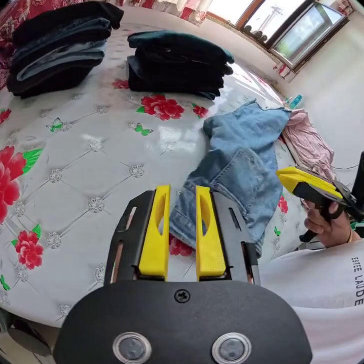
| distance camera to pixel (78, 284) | 9.5 inches |
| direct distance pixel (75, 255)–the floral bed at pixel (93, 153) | 11.8 inches |
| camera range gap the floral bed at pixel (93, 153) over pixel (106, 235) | 2.7 inches |
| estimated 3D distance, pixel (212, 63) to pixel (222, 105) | 12.3 inches |
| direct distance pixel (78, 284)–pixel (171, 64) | 30.8 inches |
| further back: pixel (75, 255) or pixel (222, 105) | Pixel (222, 105) |
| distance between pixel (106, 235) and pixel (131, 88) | 24.1 inches |
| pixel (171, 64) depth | 17.5 inches |
